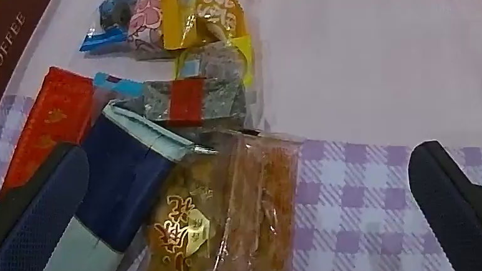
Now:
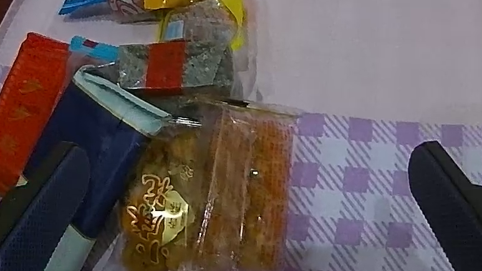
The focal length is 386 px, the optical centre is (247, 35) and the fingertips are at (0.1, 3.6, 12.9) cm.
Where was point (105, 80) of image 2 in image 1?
[133, 113]
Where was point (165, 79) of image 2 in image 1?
[187, 112]
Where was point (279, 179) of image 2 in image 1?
[287, 197]
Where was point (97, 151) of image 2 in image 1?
[126, 176]
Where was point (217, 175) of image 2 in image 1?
[235, 194]
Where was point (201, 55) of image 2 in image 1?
[217, 91]
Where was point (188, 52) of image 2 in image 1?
[206, 88]
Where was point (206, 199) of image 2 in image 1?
[225, 215]
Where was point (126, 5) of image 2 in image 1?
[145, 44]
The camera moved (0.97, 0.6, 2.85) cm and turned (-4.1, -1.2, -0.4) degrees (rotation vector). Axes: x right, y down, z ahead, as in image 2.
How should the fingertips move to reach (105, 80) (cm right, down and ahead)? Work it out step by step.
Same point in image 1: (133, 113)
Lens distortion: small
Without the rotation = (133, 113) rotated by (4.1, 1.2, 0.4) degrees = (143, 83)
Parallax in x = 143 - 105 = 38 px
Pixels from centre = 143 - 247 = -104 px
Depth = (focal length * move right - pixels from centre * move ahead) / parallax = (386 * 0.97 - (-104) * 2.85) / 38 = (374.42 - (-296.4)) / 38 = 670.82 / 38 = 17.7 cm
Right of the camera: about -6.8 cm
Down from the camera: about 2.2 cm
From the fingertips = (right, down, depth) - fingertips = (-6.8, 2.2, 17.7) - (0.1, 3.6, 12.9) = (-6.9, -1.4, 4.8) cm
Would closing now pinch that exact spot? no
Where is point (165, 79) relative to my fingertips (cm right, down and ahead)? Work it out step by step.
Same point in image 1: (187, 112)
Lens distortion: small
Without the rotation = (187, 112) rotated by (4.1, 1.2, 0.4) degrees = (195, 83)
Parallax in x = 195 - 165 = 30 px
Pixels from centre = 195 - 247 = -52 px
Depth = (focal length * move right - pixels from centre * move ahead) / parallax = (386 * 0.97 - (-52) * 2.85) / 30 = (374.42 - (-148.2)) / 30 = 522.62 / 30 = 17.4 cm
Right of the camera = (x - centre x) * depth / focal length = (165 - 247) * 17.4 / 386 = -3.7 cm
Down from the camera = (y - centre y) * depth / focal length = (79 - 35) * 17.4 / 386 = 2.0 cm
From the fingertips = (right, down, depth) - fingertips = (-3.7, 2.0, 17.4) - (0.1, 3.6, 12.9) = (-3.8, -1.6, 4.5) cm
Would closing now pinch that exact spot? no
